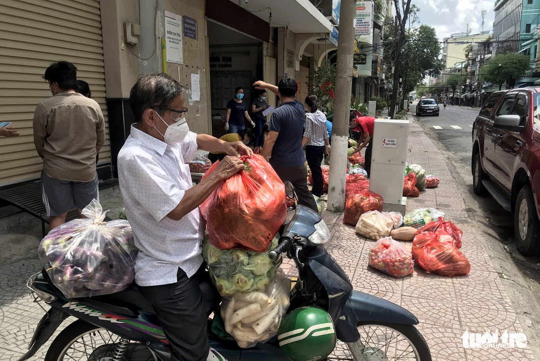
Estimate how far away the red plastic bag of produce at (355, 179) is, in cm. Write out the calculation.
Endpoints: (345, 178), (367, 178)
Real size: about 38.6 cm
Size in pixels = 367 - 345 = 22 px
Focal length: about 400 px
Depth = focal length * real size / size in pixels = 400 * 38.6 / 22 = 701.8 cm
